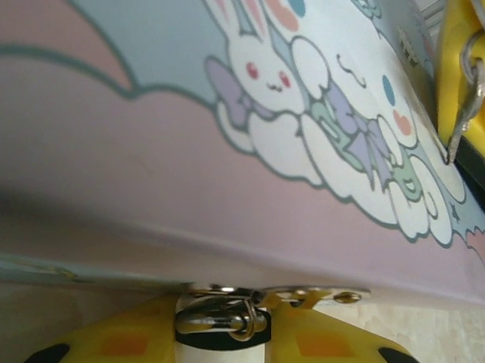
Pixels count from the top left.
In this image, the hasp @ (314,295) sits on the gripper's right.
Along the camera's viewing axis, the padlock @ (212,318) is 2.8 inches out.
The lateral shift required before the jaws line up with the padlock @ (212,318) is 0.1 inches left.
